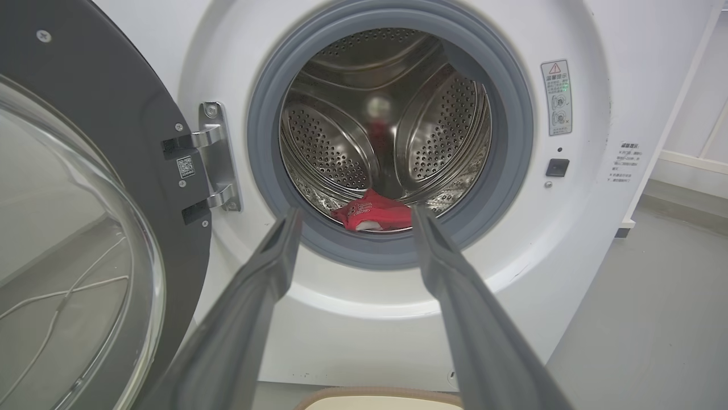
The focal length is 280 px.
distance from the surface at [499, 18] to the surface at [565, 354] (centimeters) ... 72.2
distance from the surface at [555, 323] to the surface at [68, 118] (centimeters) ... 62.2
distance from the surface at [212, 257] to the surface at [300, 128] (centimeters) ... 41.8
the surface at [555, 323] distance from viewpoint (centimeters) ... 42.8
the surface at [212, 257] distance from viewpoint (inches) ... 15.7
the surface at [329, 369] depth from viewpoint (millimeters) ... 511
